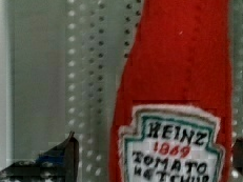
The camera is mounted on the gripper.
1. How far does the camera sit from the surface at <91, 150>? Answer in a sentence.
The range from the camera to the surface at <91, 150> is 19.7 centimetres.
2. How far does the camera sit from the surface at <206, 10>? Answer in a sentence.
Along the camera's viewing axis, the surface at <206, 10> is 17.2 centimetres out.
3. Please estimate how far the ketchup @ <179, 70> lies from the pale green perforated strainer @ <95, 44>. Answer in a sentence.
The real-world distance between the ketchup @ <179, 70> and the pale green perforated strainer @ <95, 44> is approximately 5.6 centimetres.
4. Distance from camera: which is greater, the ketchup @ <179, 70> or the pale green perforated strainer @ <95, 44>? Answer in a sentence.
Comparing how far the ketchup @ <179, 70> and the pale green perforated strainer @ <95, 44> are from the camera, the farther is the pale green perforated strainer.
5. How much distance separates the camera from the surface at <206, 130>? Answer in a sentence.
The surface at <206, 130> has a depth from the camera of 17.0 centimetres.
6. Please report the distance between the lens and the surface at <198, 132>. Answer in a sentence.
The distance between the lens and the surface at <198, 132> is 17.0 centimetres.
